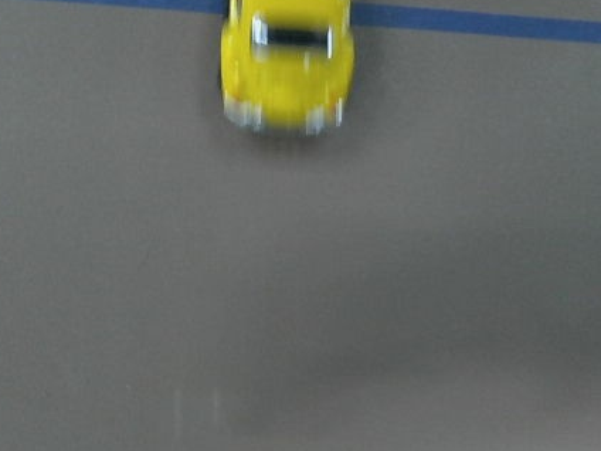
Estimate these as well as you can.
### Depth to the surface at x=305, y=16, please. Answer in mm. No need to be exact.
approx. 229mm

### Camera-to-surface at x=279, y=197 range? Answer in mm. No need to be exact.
approx. 238mm

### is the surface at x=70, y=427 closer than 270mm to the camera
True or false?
true

